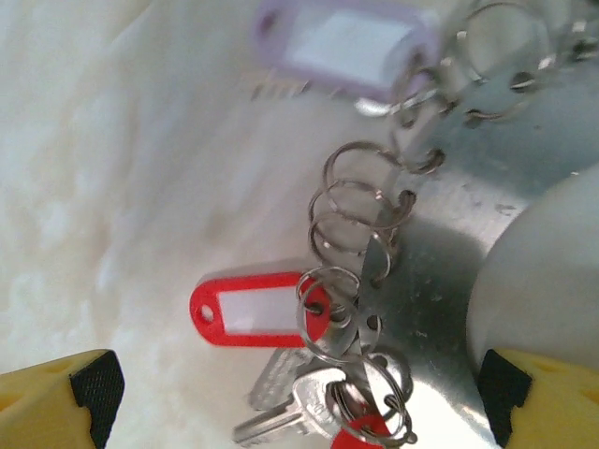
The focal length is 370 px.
In the image, is the red tag at [248, 311] down or up with respect to the pale purple tag at [341, 42]? -> down
In the direction the gripper is pointing, would moving 9cm leave the fingertips short of the pale purple tag at [341, 42]? (yes/no) -> no
right or left: where does the red tag at [248, 311] have to go to get to the pale purple tag at [341, 42]? -> right
is the keys at [280, 412] within 2cm of the gripper fingertips, measured straight-line? (yes/no) -> no
